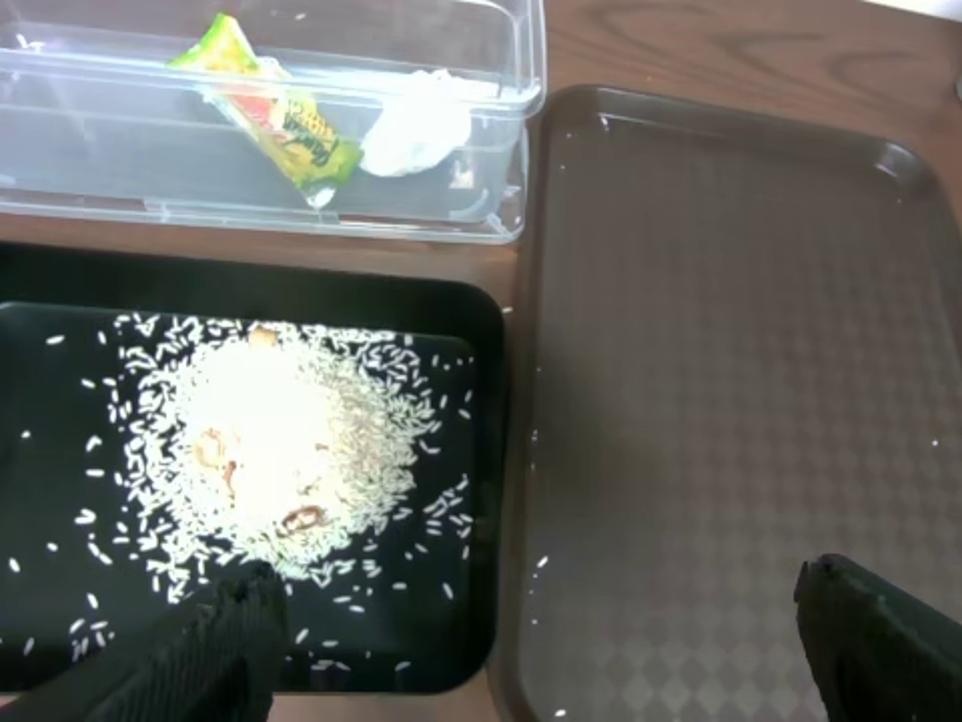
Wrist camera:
1. What's the straight-line gap from fingertip to the brown serving tray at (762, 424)?
11.8 inches.
